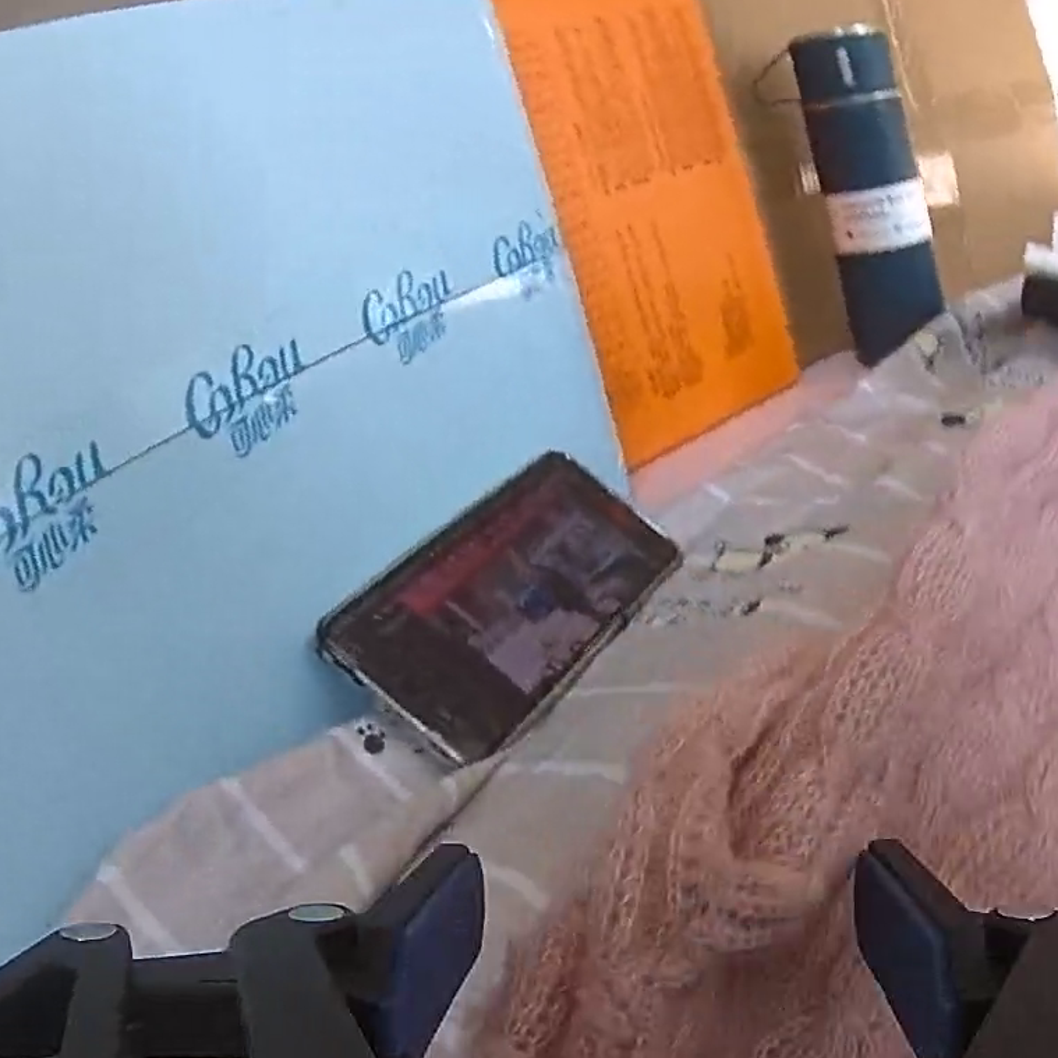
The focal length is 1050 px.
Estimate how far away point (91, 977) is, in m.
0.079
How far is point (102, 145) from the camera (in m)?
0.252
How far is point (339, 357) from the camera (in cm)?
34.2
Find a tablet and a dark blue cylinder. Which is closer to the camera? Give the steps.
Tablet: at (477, 625), depth ≈ 36.3 cm
Dark blue cylinder: at (849, 89), depth ≈ 56.2 cm
Comparison: 36.3 < 56.2
Answer: tablet
